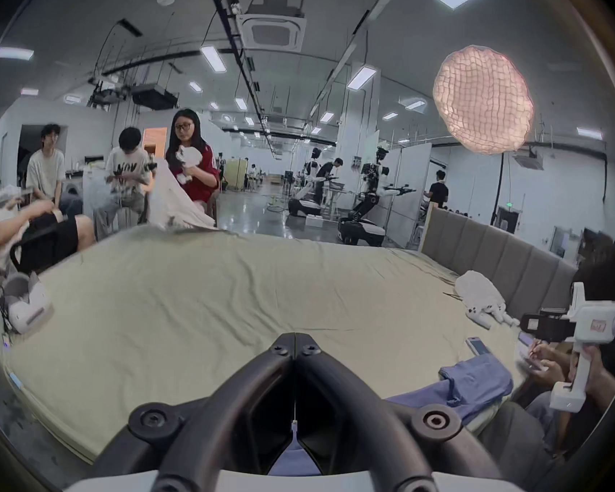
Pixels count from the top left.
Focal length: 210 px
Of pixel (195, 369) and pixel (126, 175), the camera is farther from pixel (126, 175).
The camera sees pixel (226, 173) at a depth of 21.9ft.
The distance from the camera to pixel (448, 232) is 3.8ft.
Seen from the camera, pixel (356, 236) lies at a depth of 9.6ft.
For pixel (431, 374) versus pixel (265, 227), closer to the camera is pixel (431, 374).
